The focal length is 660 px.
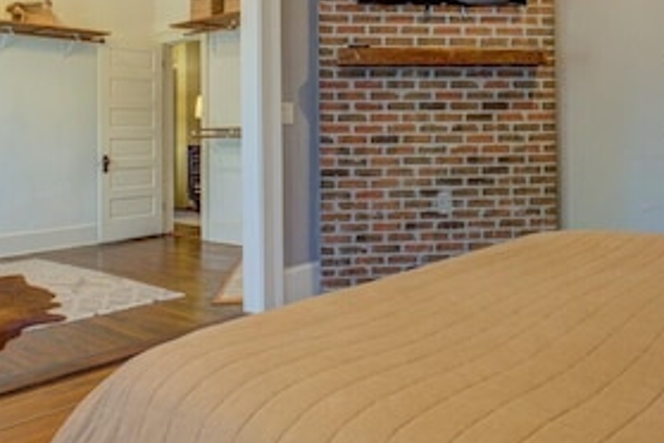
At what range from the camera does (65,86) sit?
20.1 ft

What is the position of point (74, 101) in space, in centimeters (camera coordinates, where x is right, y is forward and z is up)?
(-232, 621, 113)

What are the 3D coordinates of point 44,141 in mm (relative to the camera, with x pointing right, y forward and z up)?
(-2504, 6054, 741)

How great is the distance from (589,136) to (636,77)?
1.40 feet

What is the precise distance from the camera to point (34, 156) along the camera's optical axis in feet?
19.7

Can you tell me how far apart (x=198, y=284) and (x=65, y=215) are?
2.26 metres

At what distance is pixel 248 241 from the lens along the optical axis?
146 inches

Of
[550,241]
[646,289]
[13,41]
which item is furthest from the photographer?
[13,41]

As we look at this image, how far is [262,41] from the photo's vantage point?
349 centimetres

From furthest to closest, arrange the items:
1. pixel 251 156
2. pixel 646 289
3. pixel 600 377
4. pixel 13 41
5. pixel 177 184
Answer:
pixel 177 184, pixel 13 41, pixel 251 156, pixel 646 289, pixel 600 377

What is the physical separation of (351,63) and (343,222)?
35.3 inches

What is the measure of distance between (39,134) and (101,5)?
135cm

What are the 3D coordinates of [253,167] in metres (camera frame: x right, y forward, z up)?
(-0.41, 3.60, 0.31)

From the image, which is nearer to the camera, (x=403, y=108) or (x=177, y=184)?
(x=403, y=108)

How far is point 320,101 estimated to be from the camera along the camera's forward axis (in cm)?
370

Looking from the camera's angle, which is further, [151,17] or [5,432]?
[151,17]

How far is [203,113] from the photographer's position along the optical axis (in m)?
6.42

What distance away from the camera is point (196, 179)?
27.3ft

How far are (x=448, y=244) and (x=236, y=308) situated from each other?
1256 millimetres

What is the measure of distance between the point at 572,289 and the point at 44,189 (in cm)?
560

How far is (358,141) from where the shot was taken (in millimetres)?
3714

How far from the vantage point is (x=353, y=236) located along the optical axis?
3781mm

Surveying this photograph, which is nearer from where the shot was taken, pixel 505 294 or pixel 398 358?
pixel 398 358
